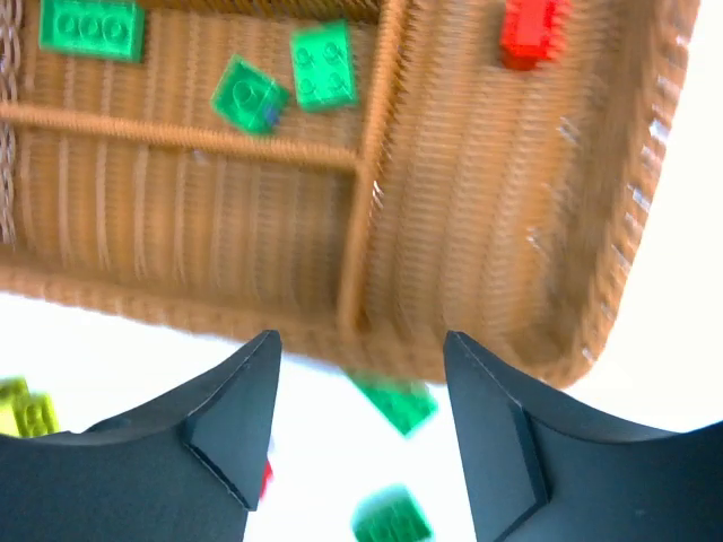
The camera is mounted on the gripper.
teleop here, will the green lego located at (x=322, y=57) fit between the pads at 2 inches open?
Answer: yes
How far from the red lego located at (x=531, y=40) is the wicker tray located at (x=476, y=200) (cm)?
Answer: 8.4 centimetres
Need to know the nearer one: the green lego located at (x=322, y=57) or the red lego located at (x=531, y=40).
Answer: the red lego
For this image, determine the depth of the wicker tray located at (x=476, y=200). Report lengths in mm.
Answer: 254 millimetres
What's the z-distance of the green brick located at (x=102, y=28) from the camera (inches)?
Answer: 10.6 inches
